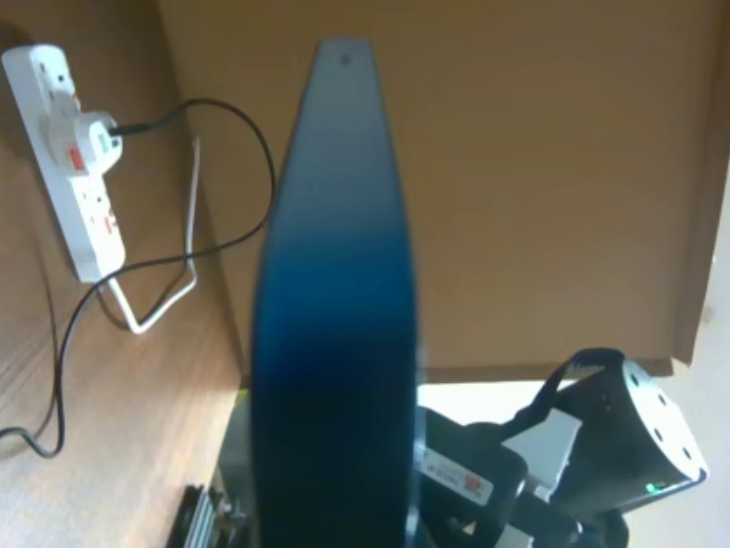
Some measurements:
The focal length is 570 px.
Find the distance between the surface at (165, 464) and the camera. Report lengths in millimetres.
Estimated at 663 millimetres.
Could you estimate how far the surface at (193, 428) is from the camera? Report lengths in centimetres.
It's 76.3 centimetres away.
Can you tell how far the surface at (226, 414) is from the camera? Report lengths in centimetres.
It's 91.6 centimetres away.
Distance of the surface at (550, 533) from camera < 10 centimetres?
no
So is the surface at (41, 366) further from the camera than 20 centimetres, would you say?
yes
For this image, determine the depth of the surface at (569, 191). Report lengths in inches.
Estimated at 34.7 inches.
